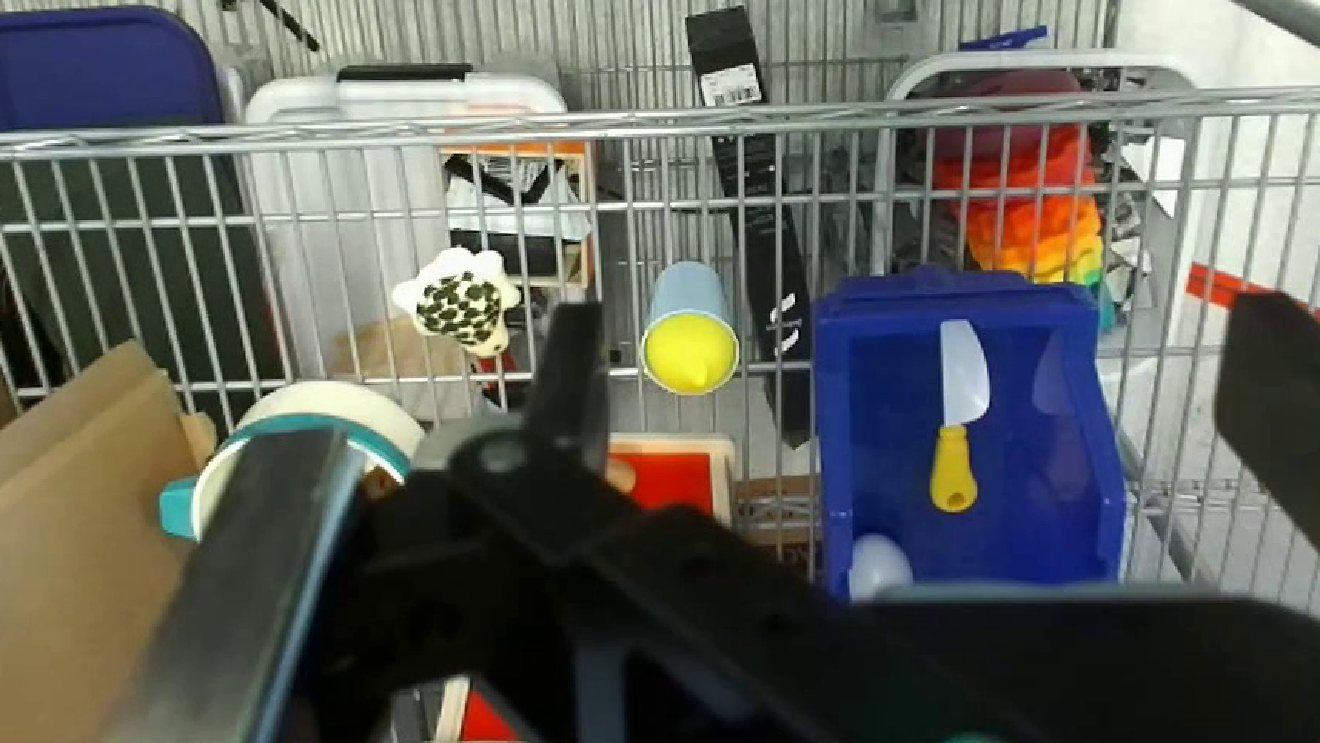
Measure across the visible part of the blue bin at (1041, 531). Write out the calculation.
Real size ≈ 13.8 cm
Edges: (819, 436), (1108, 418)
Size in pixels = √((1108 - 819)² + (436 - 418)²) = 290 px
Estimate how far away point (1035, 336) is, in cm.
60.9
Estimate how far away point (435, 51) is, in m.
1.246
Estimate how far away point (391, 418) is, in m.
0.622
